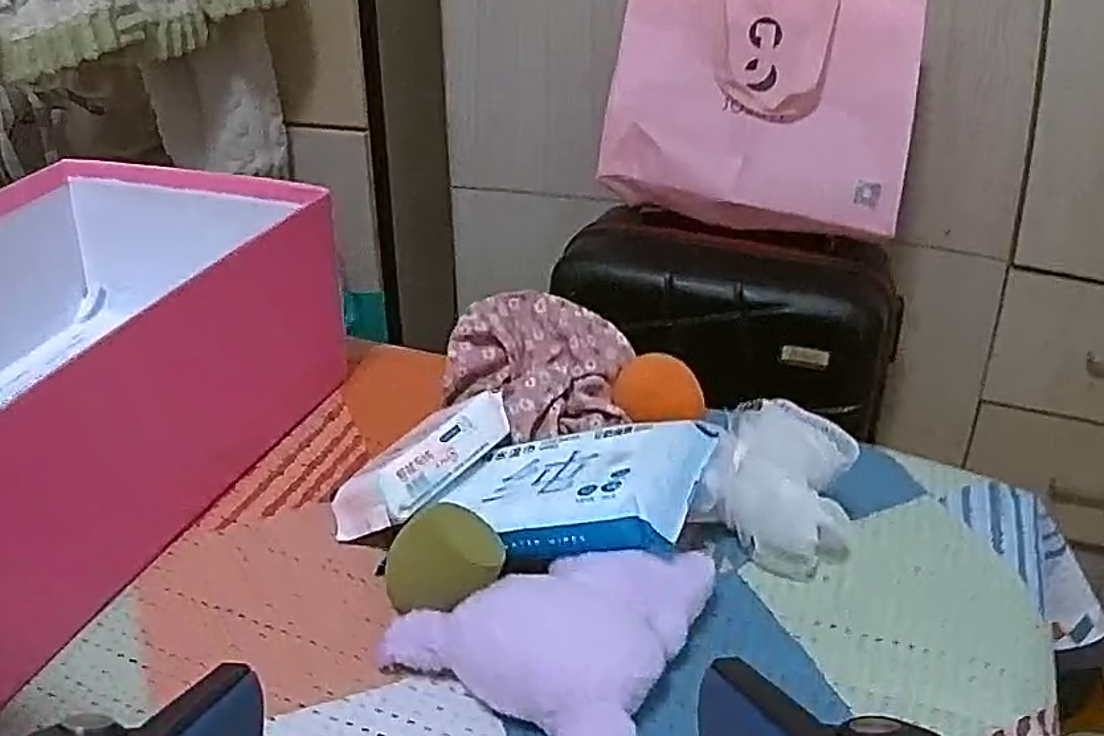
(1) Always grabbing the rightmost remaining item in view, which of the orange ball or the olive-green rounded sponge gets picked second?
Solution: The olive-green rounded sponge.
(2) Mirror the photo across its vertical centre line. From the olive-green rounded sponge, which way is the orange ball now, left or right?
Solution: Left.
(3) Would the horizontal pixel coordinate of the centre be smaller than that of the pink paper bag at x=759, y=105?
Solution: Yes.
